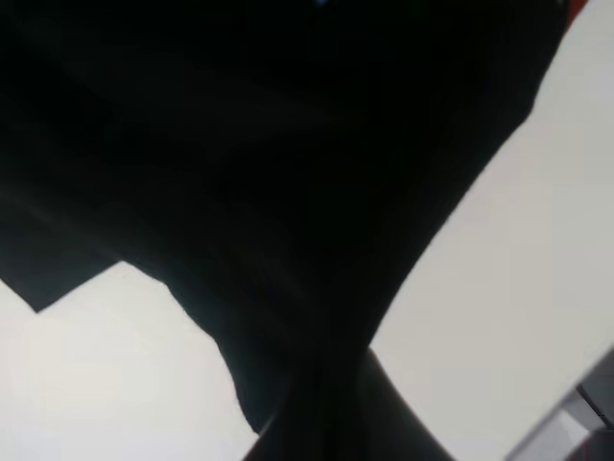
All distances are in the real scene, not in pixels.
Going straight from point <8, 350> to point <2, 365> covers 1.2 cm.
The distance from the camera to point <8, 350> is 30.0 cm.
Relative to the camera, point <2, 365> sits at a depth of 30.5 cm.
